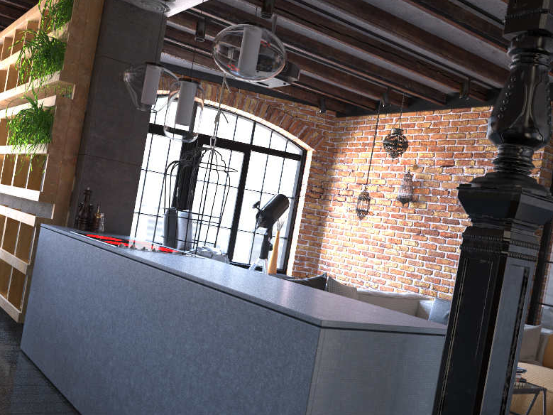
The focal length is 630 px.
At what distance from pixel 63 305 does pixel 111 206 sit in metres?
1.04

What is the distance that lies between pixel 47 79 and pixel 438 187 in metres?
3.84

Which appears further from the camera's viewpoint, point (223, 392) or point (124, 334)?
point (124, 334)

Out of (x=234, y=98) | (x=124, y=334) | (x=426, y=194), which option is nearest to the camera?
(x=124, y=334)

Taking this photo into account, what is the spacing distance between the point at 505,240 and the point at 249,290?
2.88 ft

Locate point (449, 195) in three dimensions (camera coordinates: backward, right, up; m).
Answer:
(-6.28, 1.72, 0.12)

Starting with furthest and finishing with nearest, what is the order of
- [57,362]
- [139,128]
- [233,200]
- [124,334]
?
1. [233,200]
2. [139,128]
3. [57,362]
4. [124,334]

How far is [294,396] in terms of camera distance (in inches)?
68.4

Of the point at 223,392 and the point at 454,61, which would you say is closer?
the point at 223,392

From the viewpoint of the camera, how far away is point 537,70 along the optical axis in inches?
65.5

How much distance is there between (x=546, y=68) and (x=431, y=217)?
4.83m

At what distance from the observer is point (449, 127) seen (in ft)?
21.1

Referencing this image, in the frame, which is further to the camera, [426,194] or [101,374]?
[426,194]

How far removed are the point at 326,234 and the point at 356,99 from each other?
5.52 ft

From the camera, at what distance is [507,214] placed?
5.24 feet

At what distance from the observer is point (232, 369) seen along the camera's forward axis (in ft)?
6.60

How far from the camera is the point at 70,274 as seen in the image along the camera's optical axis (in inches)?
137

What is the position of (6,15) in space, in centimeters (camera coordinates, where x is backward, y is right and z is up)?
(-601, -253, 180)

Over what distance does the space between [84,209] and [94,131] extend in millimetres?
552

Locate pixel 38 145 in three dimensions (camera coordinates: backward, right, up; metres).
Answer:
(-4.47, -1.67, 0.44)

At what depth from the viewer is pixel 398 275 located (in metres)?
6.65

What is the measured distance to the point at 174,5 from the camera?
424 centimetres

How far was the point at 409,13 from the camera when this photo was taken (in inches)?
178
